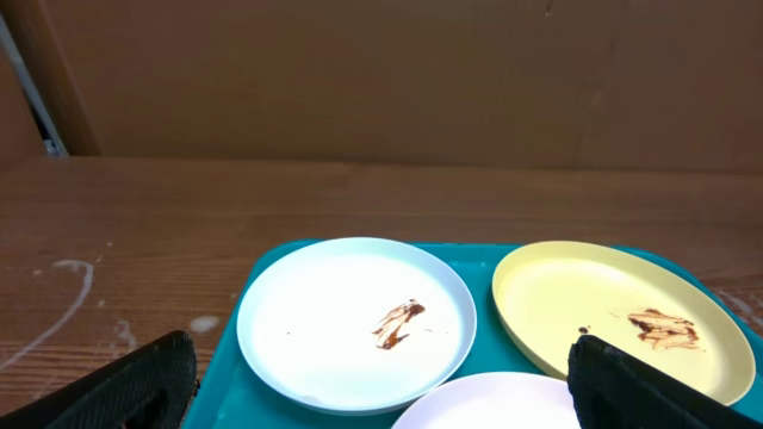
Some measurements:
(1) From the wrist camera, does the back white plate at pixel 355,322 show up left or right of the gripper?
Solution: Left.
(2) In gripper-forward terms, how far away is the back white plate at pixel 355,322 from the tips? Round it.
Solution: 18 centimetres.
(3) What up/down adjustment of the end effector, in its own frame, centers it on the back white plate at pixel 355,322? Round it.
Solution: Down by 15 centimetres.
